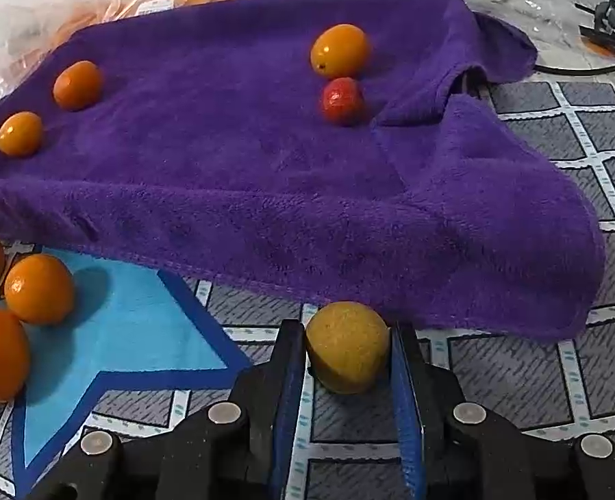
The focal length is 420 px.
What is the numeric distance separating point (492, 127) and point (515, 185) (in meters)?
0.04

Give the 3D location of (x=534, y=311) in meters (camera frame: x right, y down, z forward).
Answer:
(0.071, 0.020, 0.118)

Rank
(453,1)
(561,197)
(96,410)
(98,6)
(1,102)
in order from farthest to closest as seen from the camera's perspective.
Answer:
(98,6) → (1,102) → (453,1) → (96,410) → (561,197)

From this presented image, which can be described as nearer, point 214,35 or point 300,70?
point 300,70

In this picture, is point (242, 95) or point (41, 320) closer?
point (41, 320)

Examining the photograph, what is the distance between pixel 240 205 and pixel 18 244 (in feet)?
0.51

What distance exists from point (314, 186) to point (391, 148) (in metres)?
0.04

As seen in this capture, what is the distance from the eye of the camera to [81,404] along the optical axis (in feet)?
0.45

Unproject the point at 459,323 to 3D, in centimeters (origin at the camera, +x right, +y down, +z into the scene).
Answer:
(4.8, 2.4, 12.8)

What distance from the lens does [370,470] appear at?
108 mm

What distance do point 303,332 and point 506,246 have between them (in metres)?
0.06

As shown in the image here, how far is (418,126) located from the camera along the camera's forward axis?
0.591ft

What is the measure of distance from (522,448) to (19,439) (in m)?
0.17

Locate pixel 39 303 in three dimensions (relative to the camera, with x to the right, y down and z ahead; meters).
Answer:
(-0.110, 0.023, 0.146)

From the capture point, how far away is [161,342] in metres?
0.15

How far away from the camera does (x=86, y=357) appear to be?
149mm

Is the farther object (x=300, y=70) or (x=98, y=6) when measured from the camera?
(x=98, y=6)

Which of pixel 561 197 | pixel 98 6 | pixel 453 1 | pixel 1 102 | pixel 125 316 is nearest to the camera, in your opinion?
pixel 561 197

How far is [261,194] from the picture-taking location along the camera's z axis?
0.433 feet

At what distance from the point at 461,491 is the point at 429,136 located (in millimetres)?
147

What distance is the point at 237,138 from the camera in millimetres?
208

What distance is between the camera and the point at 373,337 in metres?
0.11

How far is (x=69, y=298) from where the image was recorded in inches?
6.21
